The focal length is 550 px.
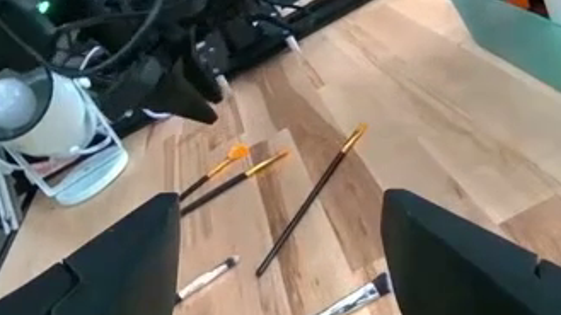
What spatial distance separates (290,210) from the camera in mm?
436

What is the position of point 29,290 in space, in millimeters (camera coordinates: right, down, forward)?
(-30, 16, 65)

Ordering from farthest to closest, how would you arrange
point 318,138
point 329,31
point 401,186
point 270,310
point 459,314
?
point 329,31 → point 318,138 → point 401,186 → point 270,310 → point 459,314

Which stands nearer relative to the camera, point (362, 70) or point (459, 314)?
point (459, 314)

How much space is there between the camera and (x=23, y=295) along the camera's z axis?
0.06 meters

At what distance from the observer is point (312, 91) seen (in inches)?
23.45

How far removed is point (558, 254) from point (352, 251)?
0.393 feet

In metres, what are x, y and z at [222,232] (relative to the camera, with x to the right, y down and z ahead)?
(-0.048, 0.061, 0.456)

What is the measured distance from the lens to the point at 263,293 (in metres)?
0.38

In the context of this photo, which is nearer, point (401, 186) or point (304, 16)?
point (401, 186)

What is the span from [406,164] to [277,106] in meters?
0.22

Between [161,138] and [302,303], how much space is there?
0.40 metres

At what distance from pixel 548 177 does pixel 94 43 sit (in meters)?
0.33

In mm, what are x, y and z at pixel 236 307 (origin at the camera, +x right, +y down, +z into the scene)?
(-31, 100, 376)

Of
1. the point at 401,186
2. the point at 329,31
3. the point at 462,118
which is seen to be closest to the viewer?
the point at 401,186

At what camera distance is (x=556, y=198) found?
12.81 inches

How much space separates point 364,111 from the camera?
1.671ft

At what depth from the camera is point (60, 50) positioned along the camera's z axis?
1.325ft

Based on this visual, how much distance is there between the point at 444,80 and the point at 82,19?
0.30 metres

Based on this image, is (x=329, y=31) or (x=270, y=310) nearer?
(x=270, y=310)

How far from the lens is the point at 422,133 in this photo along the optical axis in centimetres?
43.7

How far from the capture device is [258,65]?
74.5cm
